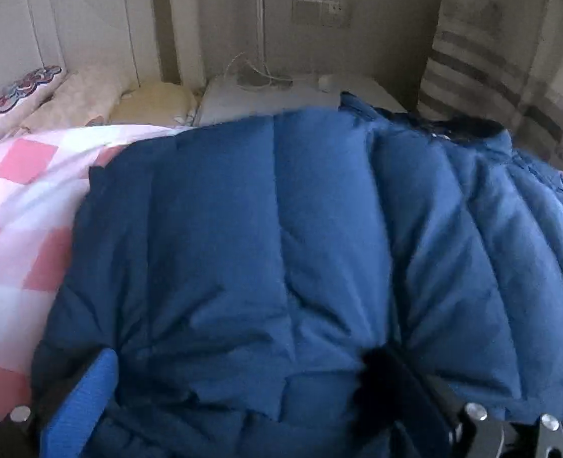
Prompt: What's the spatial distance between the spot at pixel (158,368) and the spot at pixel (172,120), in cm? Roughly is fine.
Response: 69 centimetres

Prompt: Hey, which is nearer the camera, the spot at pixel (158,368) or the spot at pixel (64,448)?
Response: the spot at pixel (64,448)

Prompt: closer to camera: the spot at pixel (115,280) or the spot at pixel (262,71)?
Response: the spot at pixel (115,280)

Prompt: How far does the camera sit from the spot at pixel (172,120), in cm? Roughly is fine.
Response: 67 centimetres

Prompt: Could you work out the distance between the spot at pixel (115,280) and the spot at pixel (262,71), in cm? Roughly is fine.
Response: 90 centimetres

